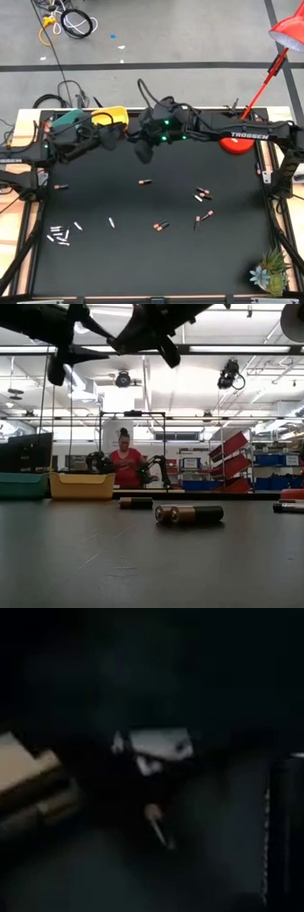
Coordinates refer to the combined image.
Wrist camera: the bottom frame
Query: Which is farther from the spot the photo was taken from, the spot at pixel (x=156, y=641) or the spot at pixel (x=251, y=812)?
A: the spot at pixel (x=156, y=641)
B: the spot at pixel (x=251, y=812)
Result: B
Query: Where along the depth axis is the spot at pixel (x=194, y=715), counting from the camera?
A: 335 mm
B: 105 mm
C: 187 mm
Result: B
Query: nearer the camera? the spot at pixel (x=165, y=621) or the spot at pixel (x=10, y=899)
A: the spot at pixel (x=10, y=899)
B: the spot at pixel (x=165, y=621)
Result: B
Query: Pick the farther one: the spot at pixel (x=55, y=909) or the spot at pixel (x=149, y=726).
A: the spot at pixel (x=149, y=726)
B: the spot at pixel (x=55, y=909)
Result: B
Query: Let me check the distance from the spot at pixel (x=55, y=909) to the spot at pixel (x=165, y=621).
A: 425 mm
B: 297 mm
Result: A
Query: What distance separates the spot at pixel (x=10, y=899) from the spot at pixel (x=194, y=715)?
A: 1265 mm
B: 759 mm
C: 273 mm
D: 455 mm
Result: D
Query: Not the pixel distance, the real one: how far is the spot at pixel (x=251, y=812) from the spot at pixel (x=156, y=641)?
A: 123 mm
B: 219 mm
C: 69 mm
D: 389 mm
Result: D
